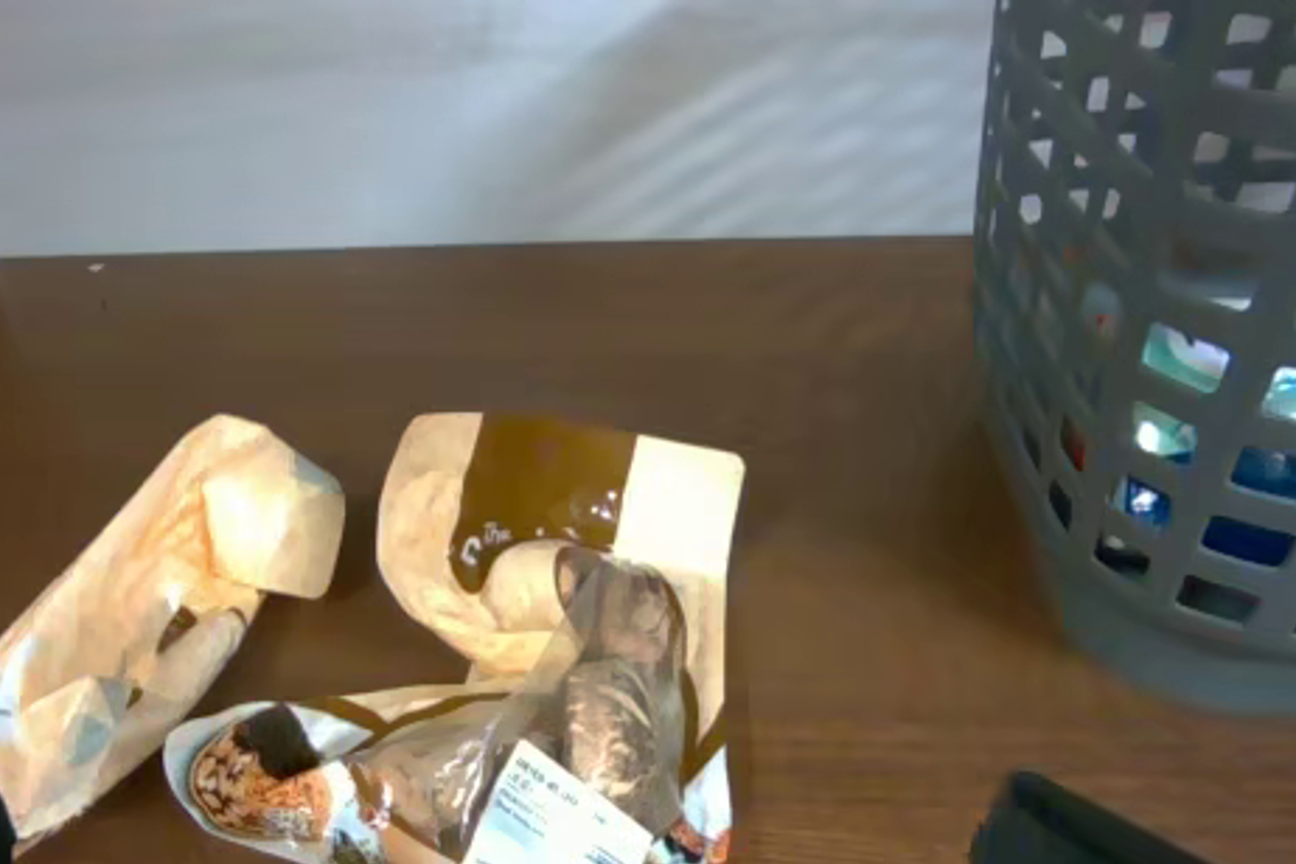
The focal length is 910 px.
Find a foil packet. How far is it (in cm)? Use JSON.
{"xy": [217, 545], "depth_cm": 33.4}
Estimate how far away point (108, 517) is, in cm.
41.1
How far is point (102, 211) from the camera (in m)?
0.65
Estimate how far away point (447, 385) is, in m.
0.48
